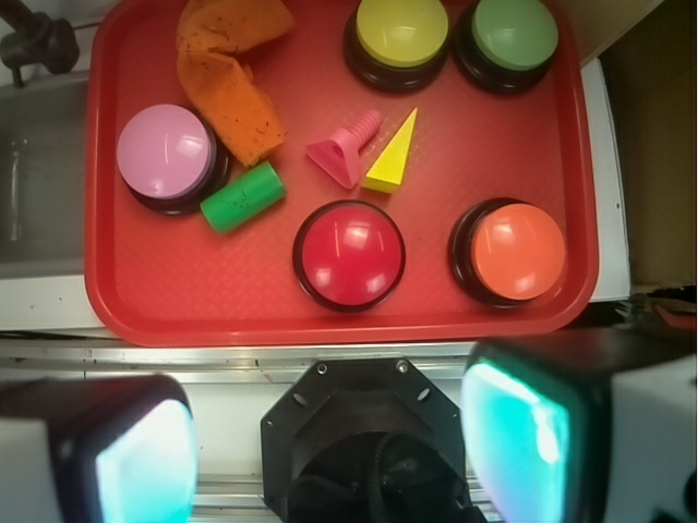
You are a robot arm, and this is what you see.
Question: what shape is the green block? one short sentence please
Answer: the green block is a cylinder.

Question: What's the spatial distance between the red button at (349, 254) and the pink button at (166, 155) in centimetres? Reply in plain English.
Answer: Around 15.2 cm.

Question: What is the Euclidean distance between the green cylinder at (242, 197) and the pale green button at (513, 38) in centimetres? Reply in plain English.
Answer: Looks like 24.5 cm.

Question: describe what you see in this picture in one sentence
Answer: a robot gripper's camera looks down at several colourful round buttons, an orange cloth and a few small toy pieces.

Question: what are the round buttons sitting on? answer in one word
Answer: tray

